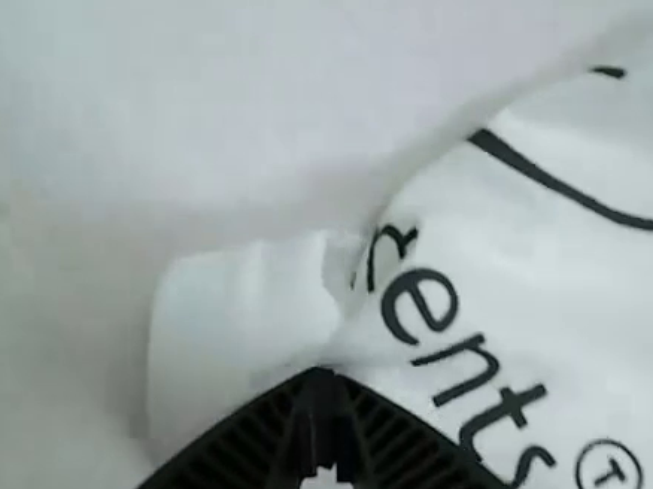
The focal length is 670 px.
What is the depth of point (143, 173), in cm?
13.4
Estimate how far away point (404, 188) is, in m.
0.133
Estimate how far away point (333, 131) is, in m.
0.131
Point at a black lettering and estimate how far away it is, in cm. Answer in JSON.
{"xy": [409, 281], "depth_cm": 13.4}
